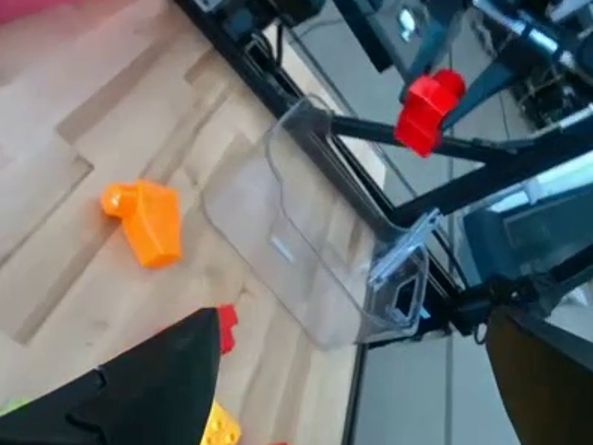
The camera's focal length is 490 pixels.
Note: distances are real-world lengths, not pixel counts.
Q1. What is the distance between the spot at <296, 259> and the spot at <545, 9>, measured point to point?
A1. About 0.361 metres apart.

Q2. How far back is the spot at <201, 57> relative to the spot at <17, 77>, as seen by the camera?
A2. Around 0.202 metres, I think.

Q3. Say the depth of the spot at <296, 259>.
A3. The spot at <296, 259> sits about 0.574 metres away.

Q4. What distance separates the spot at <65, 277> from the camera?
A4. About 0.358 metres from the camera.

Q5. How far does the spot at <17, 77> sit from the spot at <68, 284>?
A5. That's roughly 0.173 metres.

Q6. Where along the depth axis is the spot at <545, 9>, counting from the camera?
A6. 0.297 metres, roughly.

